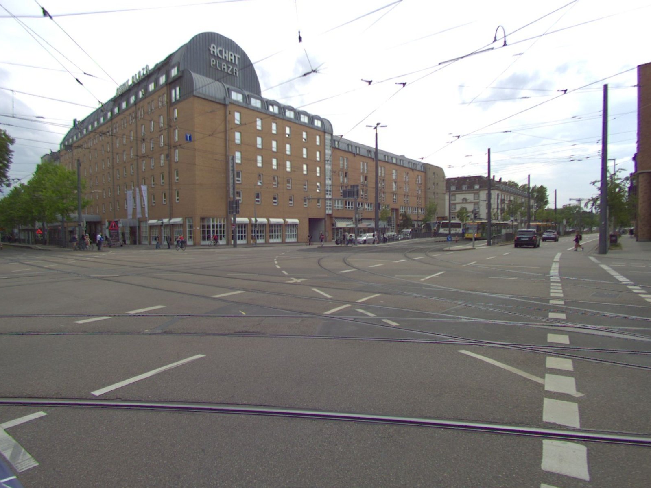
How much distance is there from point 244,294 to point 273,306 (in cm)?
231

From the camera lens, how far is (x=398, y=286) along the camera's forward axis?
12.4 meters

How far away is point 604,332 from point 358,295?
545 cm

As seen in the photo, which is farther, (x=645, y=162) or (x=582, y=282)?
(x=645, y=162)

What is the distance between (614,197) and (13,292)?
43.4m

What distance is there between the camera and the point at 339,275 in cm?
1655

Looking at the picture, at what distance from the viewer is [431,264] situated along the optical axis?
22.4 meters

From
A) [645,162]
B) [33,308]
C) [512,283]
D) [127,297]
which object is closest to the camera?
[33,308]

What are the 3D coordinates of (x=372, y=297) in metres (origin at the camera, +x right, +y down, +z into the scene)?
(1.19, 1.32, 10.56)

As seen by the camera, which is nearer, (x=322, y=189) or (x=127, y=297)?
(x=127, y=297)

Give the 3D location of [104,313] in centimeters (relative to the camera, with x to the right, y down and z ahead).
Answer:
(-473, 145, 837)

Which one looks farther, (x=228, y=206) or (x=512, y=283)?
(x=228, y=206)

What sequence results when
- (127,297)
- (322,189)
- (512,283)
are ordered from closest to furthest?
(127,297)
(512,283)
(322,189)

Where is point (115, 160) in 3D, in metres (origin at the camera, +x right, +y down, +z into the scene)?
(-38.42, -14.82, 71.62)

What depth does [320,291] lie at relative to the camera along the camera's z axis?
38.5ft

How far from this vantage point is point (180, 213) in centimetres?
5494

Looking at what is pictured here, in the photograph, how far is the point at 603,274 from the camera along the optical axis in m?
16.0

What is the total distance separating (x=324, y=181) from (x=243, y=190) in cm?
2045

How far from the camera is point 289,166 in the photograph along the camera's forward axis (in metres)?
67.5

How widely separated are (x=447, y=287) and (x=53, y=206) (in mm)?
49536

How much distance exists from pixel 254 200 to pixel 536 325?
55.9 m

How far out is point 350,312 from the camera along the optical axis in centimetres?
846

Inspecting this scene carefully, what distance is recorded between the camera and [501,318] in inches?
306
